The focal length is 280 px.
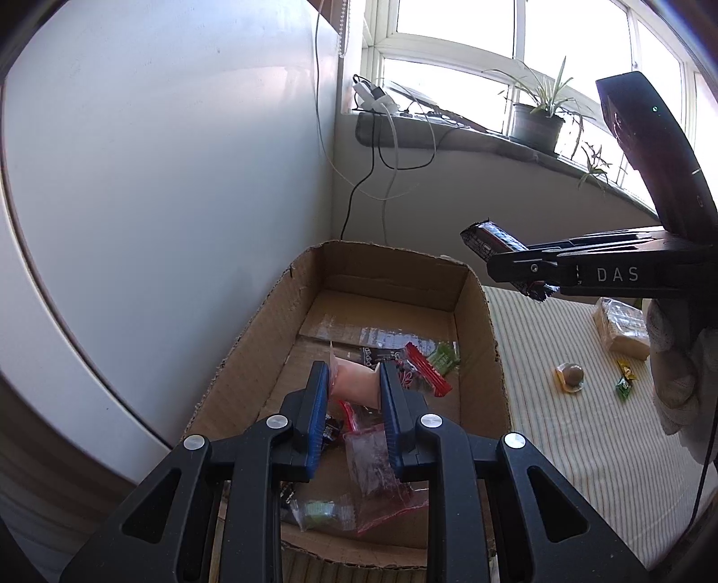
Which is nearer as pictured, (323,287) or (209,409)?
(209,409)

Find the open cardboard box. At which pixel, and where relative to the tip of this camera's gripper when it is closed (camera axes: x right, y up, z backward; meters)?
[475, 323], offset (0.107, 0.012, -0.095)

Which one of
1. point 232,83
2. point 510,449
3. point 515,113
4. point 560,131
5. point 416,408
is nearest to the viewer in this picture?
point 510,449

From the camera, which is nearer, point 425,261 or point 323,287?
point 425,261

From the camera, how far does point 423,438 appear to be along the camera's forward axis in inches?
2.80

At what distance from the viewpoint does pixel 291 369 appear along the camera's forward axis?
0.226m

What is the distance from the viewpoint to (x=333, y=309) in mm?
285

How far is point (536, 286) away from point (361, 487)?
156 mm

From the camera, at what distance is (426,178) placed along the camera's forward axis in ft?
1.848

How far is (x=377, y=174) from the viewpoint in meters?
0.569

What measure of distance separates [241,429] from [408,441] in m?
0.140

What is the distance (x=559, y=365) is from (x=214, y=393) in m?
0.329

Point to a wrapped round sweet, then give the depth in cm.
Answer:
[571,374], 21.5 cm

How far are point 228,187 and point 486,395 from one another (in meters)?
0.261

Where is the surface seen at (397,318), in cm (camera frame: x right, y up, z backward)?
(4.5, -2.1, -28.3)

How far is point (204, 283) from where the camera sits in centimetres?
19.8

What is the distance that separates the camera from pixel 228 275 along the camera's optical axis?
23.6 centimetres

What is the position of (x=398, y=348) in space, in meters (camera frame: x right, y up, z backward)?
(0.041, -0.046, -0.249)

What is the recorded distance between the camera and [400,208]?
0.607 metres

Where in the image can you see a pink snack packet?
[355,385]

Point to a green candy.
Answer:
[624,386]
